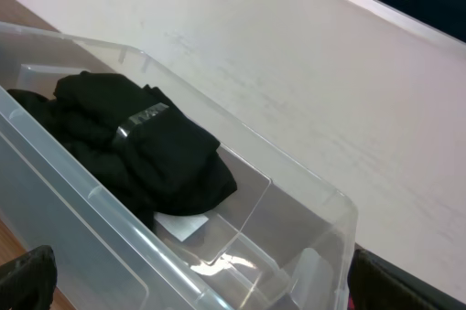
Shifting the gripper to the camera's right: is that moving closer to the black clothing at column 141, row 137?
(1) no
(2) yes
1
In the camera's view, would moving the gripper a little to the right bring it sideways nearer to the black clothing at column 141, row 137?
(1) no
(2) yes
1
